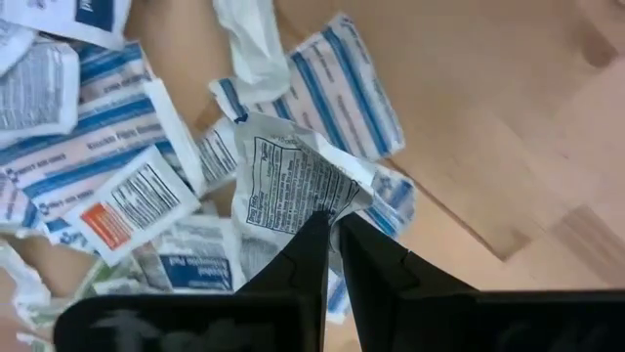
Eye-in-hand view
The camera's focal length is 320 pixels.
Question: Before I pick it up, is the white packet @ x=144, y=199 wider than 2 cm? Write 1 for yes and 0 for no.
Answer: 1

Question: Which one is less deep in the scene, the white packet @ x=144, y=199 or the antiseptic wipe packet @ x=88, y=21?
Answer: the antiseptic wipe packet

